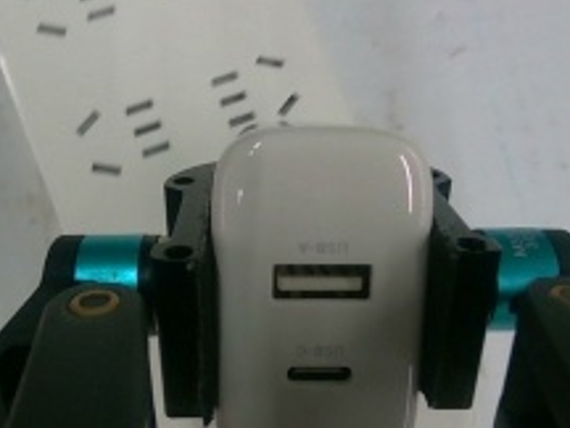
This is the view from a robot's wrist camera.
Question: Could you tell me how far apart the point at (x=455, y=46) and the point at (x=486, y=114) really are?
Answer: From the point at (x=455, y=46) to the point at (x=486, y=114) it is 2.7 cm.

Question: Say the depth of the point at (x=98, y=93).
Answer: Measured from the camera, the point at (x=98, y=93) is 15.4 cm away.

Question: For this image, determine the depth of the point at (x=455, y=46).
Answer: The range from the camera to the point at (x=455, y=46) is 21.2 cm.

